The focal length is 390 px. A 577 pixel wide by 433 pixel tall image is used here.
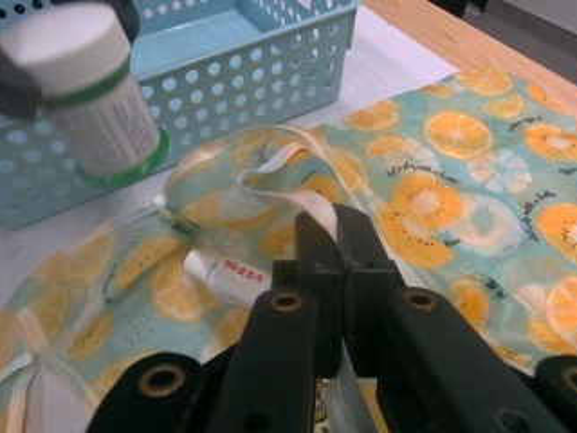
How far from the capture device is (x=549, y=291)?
0.723ft

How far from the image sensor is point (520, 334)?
0.207 m

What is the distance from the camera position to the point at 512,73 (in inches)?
14.71

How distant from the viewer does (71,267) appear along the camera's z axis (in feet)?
0.760

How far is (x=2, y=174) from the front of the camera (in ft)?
0.746

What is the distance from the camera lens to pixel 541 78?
1.208 feet

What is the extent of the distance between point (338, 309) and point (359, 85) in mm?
297

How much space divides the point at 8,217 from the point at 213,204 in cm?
14.4

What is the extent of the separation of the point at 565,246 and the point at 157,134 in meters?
0.241

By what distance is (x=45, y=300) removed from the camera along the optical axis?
22.1cm

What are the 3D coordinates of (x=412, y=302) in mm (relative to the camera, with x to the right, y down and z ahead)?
(23, 16, 72)

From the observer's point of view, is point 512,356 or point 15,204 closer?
point 512,356

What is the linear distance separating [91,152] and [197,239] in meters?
0.102

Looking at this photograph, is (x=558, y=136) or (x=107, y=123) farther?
(x=558, y=136)

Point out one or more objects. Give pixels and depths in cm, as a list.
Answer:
- white-capped bottle (89, 85): 12.3 cm
- blue basket (273, 55): 25.9 cm
- orange-print bag (496, 181): 26.9 cm
- white tube (228, 275): 18.9 cm

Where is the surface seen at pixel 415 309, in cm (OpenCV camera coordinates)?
(2.2, 1.6, 6.9)

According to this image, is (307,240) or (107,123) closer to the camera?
(307,240)

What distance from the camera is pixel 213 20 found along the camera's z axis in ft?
1.359
